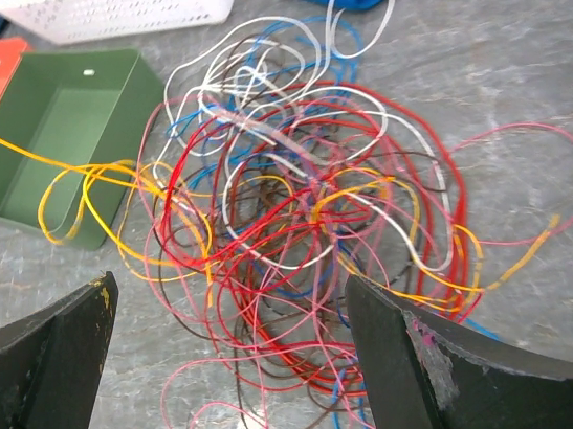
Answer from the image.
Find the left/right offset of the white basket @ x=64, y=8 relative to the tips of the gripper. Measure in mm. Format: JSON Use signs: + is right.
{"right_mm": -188}
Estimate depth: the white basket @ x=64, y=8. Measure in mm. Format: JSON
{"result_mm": 455}
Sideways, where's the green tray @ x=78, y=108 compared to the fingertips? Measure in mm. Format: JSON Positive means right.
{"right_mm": -191}
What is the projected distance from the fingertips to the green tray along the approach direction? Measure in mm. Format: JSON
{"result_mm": 361}
